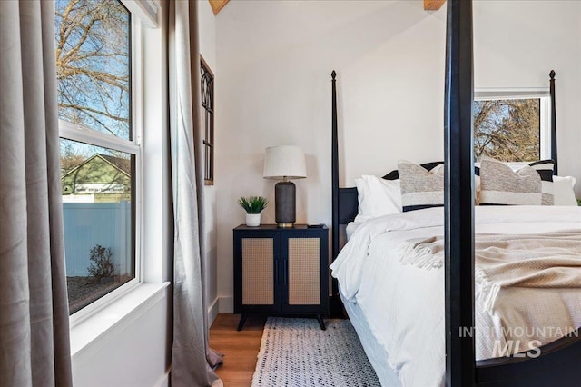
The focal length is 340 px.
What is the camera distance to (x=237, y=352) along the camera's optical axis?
2188mm

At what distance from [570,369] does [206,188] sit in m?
2.29

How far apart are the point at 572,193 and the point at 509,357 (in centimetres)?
235

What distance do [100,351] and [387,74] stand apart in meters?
2.91

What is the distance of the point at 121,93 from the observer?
157cm

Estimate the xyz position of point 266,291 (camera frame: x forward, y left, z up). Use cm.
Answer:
(259, 18, -74)

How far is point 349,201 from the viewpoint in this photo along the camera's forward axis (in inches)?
116

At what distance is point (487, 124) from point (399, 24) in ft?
3.91

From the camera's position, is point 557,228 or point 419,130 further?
point 419,130

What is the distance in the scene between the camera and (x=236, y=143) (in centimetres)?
300

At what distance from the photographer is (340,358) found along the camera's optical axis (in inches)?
81.9

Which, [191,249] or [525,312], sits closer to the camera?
[525,312]

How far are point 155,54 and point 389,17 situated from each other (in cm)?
227

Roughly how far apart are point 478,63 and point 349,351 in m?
2.74

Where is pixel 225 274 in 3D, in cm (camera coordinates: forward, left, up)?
(300, 57, -72)

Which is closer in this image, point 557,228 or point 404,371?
point 404,371

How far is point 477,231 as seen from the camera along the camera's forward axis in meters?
1.72

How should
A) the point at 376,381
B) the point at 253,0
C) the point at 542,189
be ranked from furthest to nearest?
the point at 253,0 → the point at 542,189 → the point at 376,381

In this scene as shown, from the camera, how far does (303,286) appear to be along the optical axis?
2584mm

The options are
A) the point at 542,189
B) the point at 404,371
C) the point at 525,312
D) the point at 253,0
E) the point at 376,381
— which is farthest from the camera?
the point at 253,0

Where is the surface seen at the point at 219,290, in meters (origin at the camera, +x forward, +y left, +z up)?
(2.99, 0.62, -0.85)

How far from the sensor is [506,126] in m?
3.08

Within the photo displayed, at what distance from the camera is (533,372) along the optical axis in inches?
33.9
